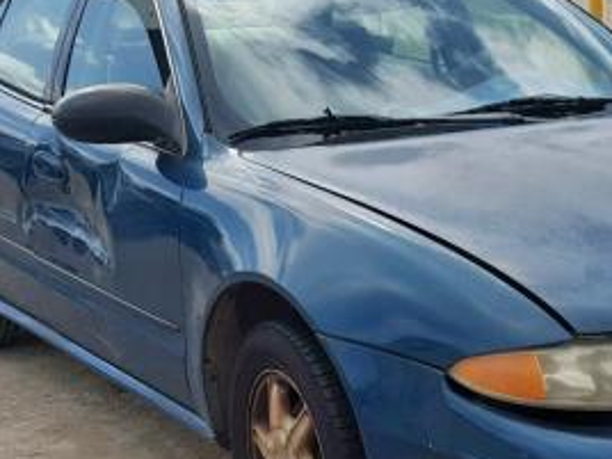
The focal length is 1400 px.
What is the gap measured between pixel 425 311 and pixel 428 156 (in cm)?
68

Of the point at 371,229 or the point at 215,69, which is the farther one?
the point at 215,69

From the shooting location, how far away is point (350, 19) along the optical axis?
3869 mm

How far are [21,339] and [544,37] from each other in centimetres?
266

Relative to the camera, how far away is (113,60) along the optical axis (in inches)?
165

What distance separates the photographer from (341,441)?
2.88 metres

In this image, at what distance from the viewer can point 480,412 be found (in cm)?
253

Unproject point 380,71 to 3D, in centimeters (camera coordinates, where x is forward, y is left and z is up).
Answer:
(373, -20, 41)

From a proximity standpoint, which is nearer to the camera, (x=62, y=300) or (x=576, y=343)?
(x=576, y=343)

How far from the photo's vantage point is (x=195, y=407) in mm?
3633

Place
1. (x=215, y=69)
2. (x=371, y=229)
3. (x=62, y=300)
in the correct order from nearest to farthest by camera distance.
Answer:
(x=371, y=229) < (x=215, y=69) < (x=62, y=300)

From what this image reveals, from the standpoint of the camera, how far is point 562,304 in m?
2.53

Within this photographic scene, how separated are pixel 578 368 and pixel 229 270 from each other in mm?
1038

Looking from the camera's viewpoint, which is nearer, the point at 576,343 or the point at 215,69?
the point at 576,343

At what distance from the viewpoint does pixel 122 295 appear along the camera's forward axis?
390cm

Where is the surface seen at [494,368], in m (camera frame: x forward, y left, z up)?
(2.52, -0.34, -0.25)

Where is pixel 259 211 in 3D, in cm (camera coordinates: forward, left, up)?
(322, 10, 4)

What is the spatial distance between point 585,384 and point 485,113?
131cm

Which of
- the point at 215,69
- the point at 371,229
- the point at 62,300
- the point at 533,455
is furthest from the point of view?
the point at 62,300

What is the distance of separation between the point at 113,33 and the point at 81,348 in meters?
0.96

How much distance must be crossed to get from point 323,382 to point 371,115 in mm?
897

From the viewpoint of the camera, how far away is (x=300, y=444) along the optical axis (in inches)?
123

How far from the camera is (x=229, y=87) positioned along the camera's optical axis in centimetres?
365
